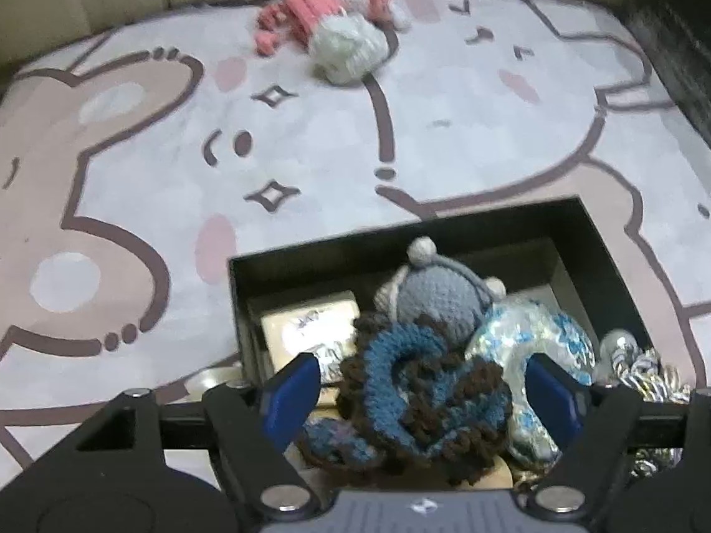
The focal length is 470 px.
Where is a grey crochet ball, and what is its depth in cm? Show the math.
Position in the image: (440, 295)
Endpoints: (397, 271), (480, 322)
Apparent span = √((480 − 397)² + (322 − 271)²) = 97 px
Real span ≈ 5.1 cm
Depth = focal length × real span / apparent span = 470 × 5.1 / 97 = 24.7 cm
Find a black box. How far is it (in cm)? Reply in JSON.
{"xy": [300, 264], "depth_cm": 23.2}
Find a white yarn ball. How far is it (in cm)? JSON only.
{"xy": [349, 49], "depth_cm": 33.4}
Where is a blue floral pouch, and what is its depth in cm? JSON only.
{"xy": [539, 336], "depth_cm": 23.9}
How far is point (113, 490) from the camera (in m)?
0.054
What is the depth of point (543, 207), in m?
0.260
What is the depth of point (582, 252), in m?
0.264
